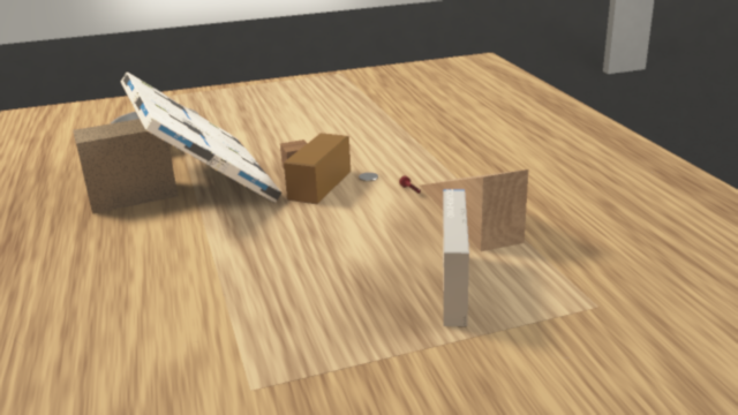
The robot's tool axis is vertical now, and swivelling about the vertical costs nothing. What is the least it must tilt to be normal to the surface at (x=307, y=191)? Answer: 90°
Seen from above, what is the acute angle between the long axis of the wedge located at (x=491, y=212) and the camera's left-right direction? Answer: 73°
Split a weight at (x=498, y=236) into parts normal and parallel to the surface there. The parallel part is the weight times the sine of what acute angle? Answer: 90°
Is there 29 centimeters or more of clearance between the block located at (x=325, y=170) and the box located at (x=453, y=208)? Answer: no
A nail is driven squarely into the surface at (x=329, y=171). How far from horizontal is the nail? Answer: 0°
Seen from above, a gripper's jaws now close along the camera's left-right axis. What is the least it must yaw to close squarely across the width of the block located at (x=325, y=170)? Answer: 23°
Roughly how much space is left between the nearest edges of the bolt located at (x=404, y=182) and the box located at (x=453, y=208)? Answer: 12 centimeters
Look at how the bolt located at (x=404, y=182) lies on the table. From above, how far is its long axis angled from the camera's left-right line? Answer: 63°
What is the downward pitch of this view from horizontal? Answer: 26°
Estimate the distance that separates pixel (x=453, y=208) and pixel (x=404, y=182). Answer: 18 centimeters
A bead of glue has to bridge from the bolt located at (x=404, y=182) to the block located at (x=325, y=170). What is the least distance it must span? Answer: 6 centimeters
